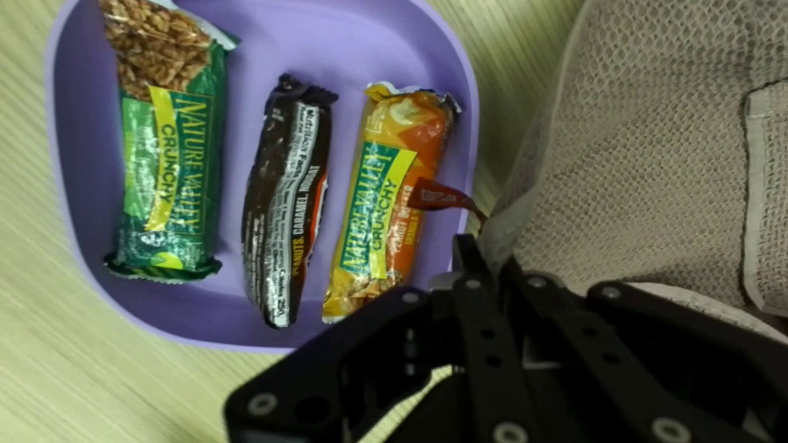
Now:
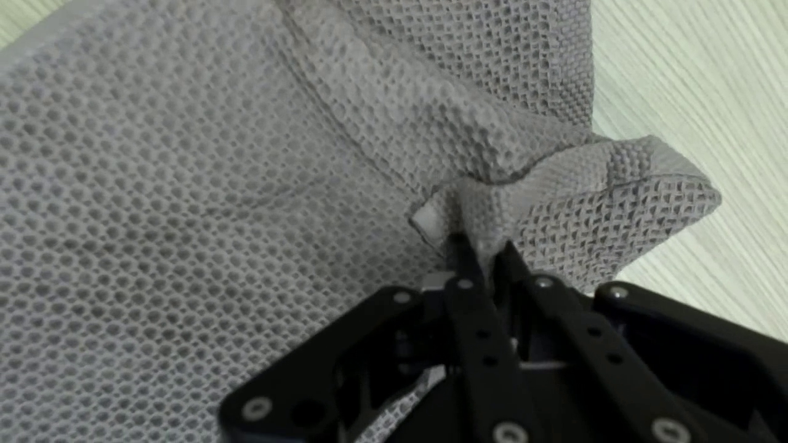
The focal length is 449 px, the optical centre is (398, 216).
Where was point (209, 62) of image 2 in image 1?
out of view
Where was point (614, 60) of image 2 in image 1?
out of view
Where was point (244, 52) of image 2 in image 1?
out of view
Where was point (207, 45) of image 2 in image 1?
out of view
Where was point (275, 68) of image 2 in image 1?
out of view
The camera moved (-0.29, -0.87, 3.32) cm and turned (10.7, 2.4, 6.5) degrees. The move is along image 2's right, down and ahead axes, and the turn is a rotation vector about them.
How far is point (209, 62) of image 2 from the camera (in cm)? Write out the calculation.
Match in image 1: out of view, so can't triangulate
Estimated depth ≈ 15.9 cm
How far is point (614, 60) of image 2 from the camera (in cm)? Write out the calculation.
Match in image 1: out of view, so can't triangulate
Estimated depth ≈ 20.3 cm
